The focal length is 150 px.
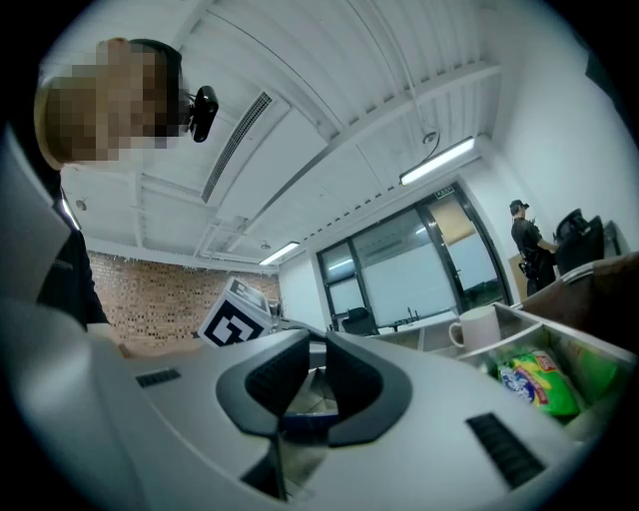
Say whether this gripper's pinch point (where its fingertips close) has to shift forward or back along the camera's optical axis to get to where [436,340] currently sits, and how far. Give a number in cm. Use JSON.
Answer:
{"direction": "forward", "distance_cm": 20.1}

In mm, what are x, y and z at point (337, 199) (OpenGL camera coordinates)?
(318, 985, -2601)

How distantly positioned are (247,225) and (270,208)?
0.697 meters

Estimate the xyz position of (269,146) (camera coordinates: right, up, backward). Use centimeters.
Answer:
(-48.1, 101.5, -120.0)

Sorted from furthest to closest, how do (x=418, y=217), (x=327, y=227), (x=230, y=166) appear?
(x=327, y=227) → (x=418, y=217) → (x=230, y=166)

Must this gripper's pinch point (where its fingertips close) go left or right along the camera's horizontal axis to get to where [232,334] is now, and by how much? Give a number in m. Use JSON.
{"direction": "left", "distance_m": 0.086}

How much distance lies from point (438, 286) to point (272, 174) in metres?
3.164

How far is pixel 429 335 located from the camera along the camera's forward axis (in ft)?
1.057

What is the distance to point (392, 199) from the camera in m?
2.629

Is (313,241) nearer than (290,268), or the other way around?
(313,241)

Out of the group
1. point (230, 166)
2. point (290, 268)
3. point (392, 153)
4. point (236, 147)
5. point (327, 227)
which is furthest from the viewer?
point (290, 268)

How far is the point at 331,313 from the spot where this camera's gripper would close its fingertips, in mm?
3544

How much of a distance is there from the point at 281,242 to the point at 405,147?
9.955 ft

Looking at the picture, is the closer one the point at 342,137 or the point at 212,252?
the point at 342,137

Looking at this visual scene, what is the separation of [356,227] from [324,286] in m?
1.593

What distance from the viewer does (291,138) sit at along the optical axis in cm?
117.6

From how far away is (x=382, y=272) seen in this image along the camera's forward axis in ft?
9.648

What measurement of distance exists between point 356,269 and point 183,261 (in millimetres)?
3914

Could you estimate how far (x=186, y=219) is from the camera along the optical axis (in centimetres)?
199.1

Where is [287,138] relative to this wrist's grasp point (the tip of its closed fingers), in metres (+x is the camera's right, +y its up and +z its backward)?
(-0.297, 1.116, -1.060)

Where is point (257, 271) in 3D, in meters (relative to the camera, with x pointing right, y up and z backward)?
(-1.716, -0.491, -3.899)

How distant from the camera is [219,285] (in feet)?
10.391

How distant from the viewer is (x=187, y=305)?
2490 mm

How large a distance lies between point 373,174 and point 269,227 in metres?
2.108

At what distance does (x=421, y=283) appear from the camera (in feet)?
8.126

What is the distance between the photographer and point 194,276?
283.5 cm

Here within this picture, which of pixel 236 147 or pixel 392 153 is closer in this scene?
pixel 236 147
